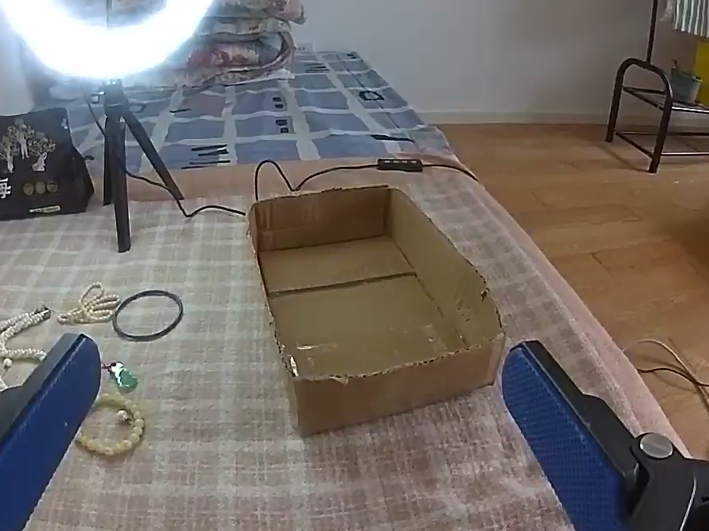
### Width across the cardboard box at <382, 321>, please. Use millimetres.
189 mm

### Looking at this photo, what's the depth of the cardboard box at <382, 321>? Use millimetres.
430 mm

